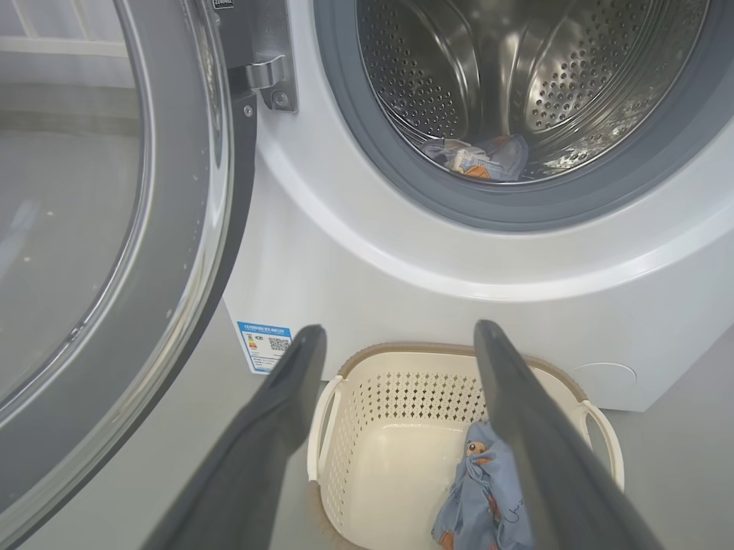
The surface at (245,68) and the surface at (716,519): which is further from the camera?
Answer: surface at (716,519)
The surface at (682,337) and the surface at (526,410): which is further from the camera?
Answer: surface at (682,337)
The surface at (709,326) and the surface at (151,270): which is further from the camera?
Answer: surface at (709,326)
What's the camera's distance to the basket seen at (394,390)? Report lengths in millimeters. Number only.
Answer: 497
